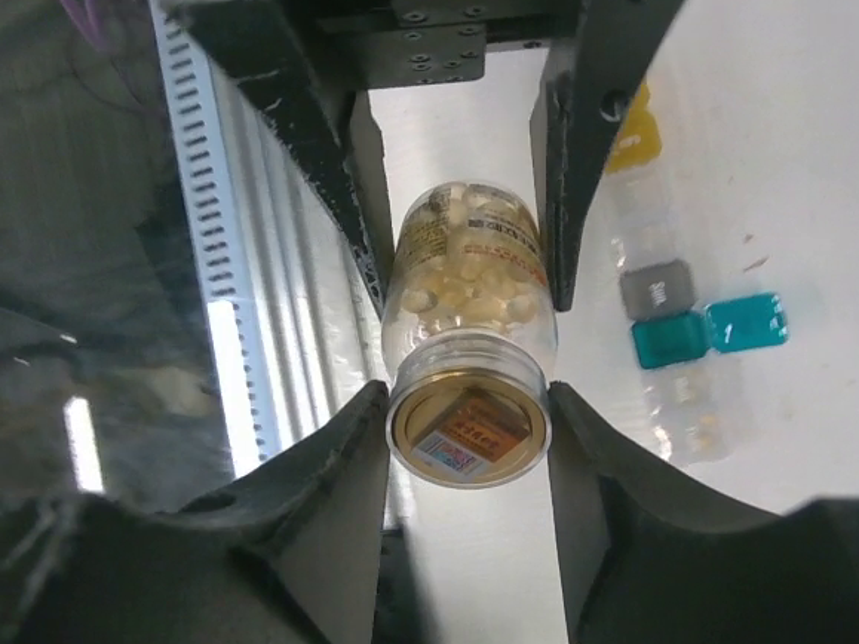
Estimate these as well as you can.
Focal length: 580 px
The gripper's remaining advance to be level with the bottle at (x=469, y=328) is 0.3 in.
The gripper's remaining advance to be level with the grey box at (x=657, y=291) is 5.5 in.
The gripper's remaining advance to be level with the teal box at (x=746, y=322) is 4.6 in.
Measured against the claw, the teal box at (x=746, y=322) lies right.
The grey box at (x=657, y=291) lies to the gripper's right.
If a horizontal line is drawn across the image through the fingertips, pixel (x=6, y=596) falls below it.
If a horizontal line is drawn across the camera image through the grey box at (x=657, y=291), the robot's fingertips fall below it.
